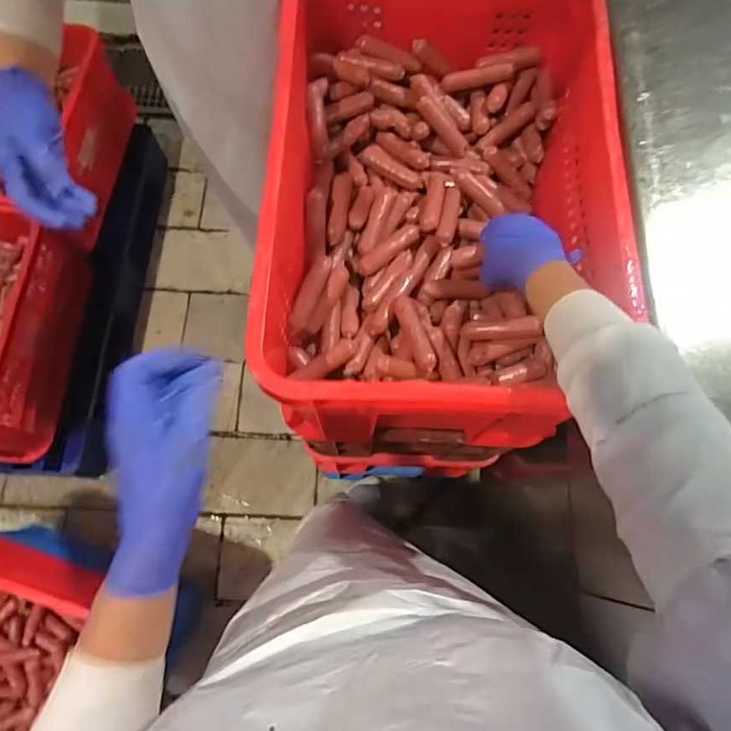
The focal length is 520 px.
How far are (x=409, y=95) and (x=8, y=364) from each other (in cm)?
98.0

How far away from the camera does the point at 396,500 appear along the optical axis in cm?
138.0

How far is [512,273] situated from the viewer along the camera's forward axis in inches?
19.94

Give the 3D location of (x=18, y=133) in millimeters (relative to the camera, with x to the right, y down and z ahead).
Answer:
(-349, -234, 524)

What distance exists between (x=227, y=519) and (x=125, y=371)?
110.7 centimetres

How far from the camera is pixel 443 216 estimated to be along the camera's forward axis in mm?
638

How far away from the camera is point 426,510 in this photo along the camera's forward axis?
4.371ft

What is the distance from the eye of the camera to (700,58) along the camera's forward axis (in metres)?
0.599

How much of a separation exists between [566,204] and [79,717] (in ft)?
2.061

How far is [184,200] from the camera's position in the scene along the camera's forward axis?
1666 millimetres

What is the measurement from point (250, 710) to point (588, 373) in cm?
29.1

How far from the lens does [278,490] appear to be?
1.396 metres

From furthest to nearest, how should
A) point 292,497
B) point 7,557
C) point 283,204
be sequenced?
1. point 292,497
2. point 7,557
3. point 283,204

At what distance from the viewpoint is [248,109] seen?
0.699 m

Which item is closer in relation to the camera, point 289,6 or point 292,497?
point 289,6

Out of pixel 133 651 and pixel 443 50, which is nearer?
pixel 133 651

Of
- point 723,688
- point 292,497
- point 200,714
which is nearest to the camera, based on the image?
point 723,688

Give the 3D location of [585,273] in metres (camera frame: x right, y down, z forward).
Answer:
(0.237, -0.099, 0.555)

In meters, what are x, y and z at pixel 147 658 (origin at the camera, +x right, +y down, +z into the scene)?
(-0.143, 0.192, 0.346)

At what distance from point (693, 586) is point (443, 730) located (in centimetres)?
13.3

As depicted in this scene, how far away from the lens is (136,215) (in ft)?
4.845

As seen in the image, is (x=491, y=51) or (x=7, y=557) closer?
(x=491, y=51)

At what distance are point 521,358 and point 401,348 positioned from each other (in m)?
0.142
